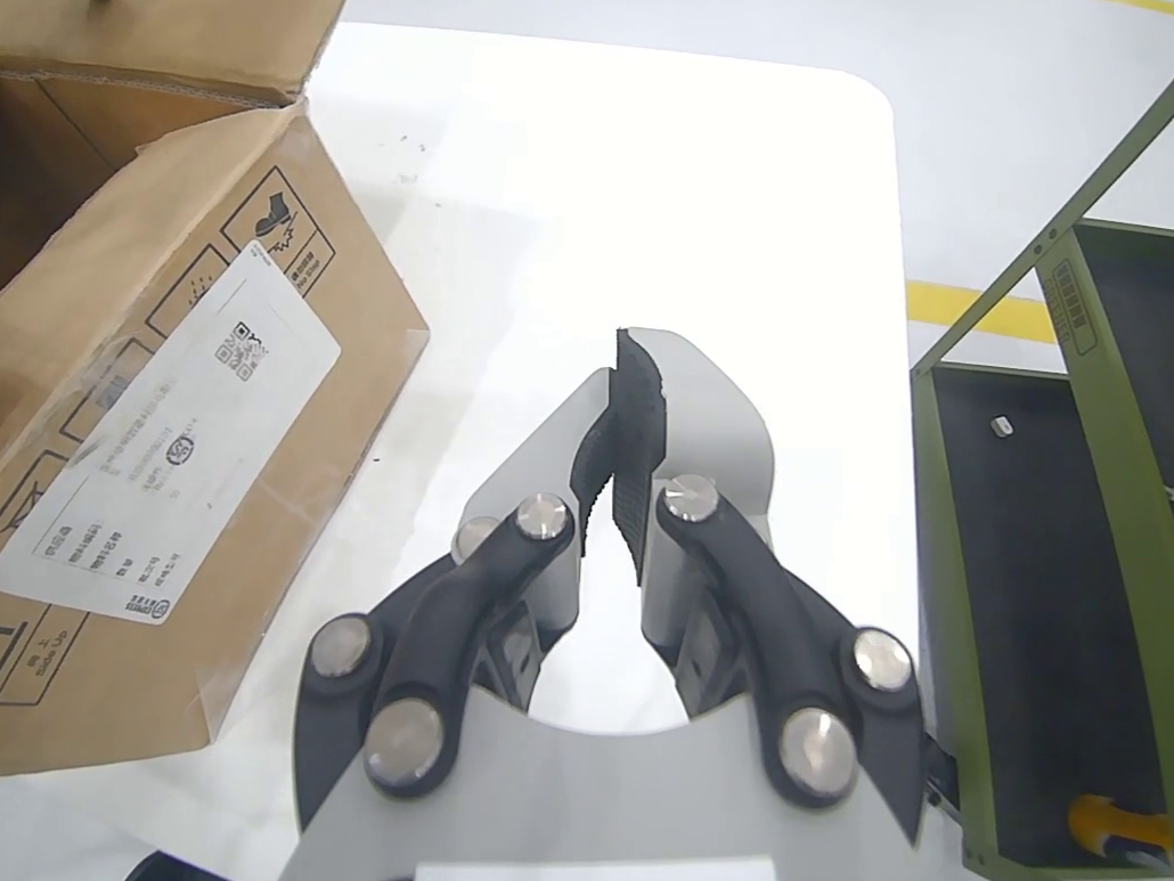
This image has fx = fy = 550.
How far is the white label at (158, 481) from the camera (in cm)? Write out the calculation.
Actual size ≈ 13.0 cm
Edges: (66, 606), (299, 293)
Apparent size = sqrt((299 - 66)^2 + (606 - 293)^2) = 390 px
Distance from the camera = focal length * actual size / apparent size = 550 * 13.0 / 390 = 18.3 cm
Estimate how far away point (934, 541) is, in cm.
80.0
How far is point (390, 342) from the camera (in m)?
0.299
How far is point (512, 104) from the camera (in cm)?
43.8
